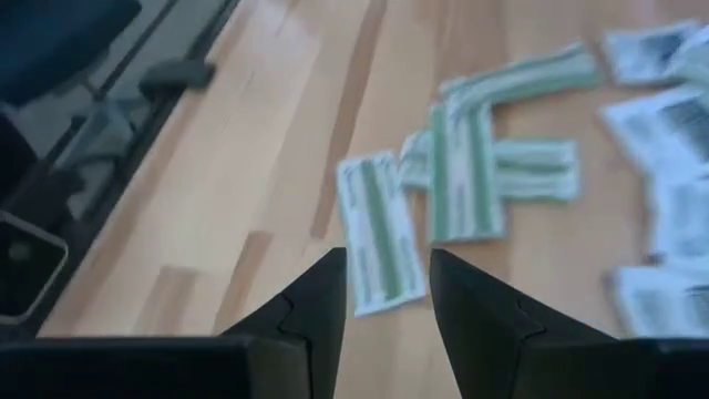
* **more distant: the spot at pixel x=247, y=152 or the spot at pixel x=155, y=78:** spot at pixel x=155, y=78
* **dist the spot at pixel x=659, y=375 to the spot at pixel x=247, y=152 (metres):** 0.22
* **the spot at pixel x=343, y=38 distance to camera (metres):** 0.27
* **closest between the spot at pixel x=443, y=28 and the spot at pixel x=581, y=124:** spot at pixel x=581, y=124
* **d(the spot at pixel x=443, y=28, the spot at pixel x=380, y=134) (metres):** 0.11
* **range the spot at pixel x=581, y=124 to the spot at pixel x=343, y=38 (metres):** 0.17
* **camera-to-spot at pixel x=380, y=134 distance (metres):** 0.22
